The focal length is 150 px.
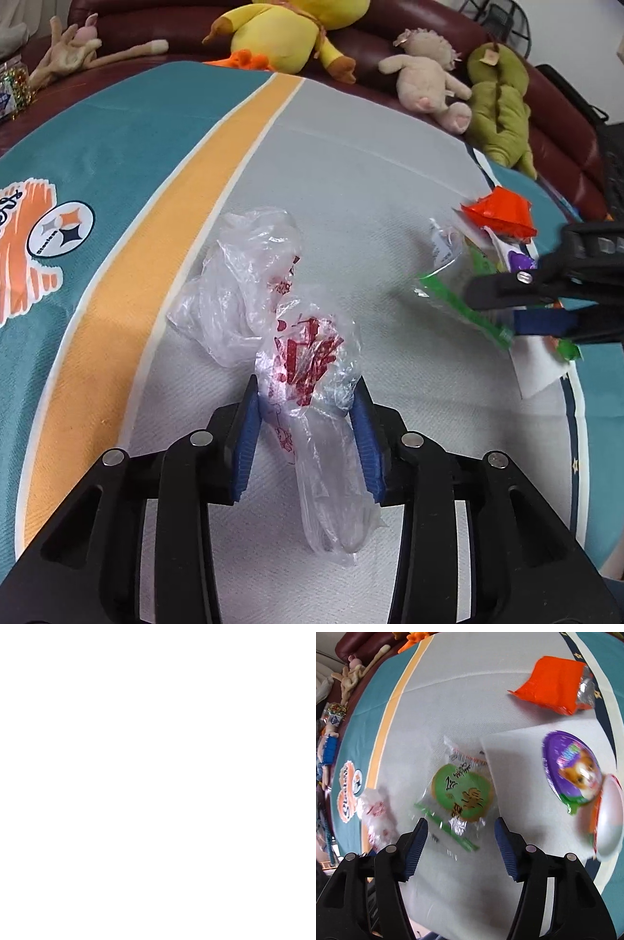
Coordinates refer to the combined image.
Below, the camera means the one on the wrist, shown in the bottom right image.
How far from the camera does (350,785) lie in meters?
0.277

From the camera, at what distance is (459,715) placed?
16.4cm

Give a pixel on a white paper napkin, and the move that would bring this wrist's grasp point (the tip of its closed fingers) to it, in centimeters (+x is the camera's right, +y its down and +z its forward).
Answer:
(513, 764), offset (4.7, -5.5, 0.0)

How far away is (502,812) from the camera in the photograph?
0.130 m

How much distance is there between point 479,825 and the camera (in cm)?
13.8

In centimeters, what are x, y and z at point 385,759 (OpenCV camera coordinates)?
(-14.1, -4.5, 21.3)

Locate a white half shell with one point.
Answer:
[610, 817]

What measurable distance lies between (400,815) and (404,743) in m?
0.105

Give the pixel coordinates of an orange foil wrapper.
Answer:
(551, 687)

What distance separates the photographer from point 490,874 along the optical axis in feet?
0.428

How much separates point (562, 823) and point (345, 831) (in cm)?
47.4

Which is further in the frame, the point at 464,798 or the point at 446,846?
the point at 446,846

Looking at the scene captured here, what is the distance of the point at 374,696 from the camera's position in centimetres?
28.6

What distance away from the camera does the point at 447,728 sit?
0.551ft

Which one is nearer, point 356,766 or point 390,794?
point 390,794

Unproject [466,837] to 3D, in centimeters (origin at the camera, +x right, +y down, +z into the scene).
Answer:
(-0.4, 5.3, 14.2)

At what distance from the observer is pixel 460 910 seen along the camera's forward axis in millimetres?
136

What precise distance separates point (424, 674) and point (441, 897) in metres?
0.367

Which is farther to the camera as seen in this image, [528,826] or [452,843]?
[452,843]

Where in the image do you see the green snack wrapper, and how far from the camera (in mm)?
(460, 795), 111 mm

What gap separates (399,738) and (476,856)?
0.200 metres
